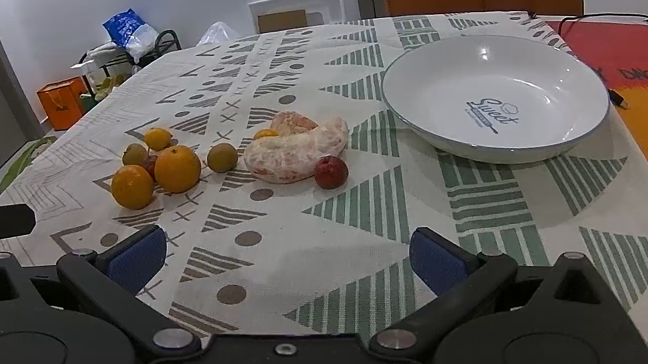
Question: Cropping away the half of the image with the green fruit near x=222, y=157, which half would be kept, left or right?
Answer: right

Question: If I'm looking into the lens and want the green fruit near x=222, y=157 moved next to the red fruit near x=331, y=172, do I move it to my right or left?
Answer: left

